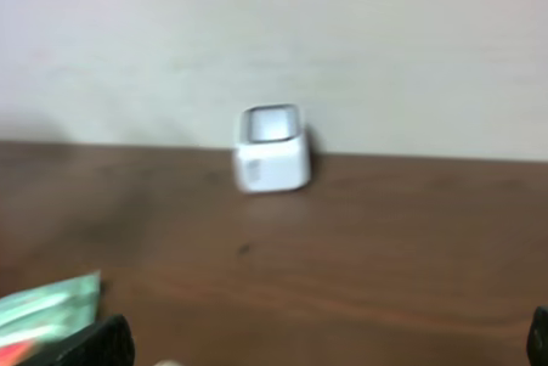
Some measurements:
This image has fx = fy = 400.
Prompt: How far does the hand have to reach forward to get level with the teal packet, in metres? Round it.
Response: about 0.18 m

Prompt: L/R offset to the teal packet from the tips, in metres? Round it.
Response: 0.23 m left

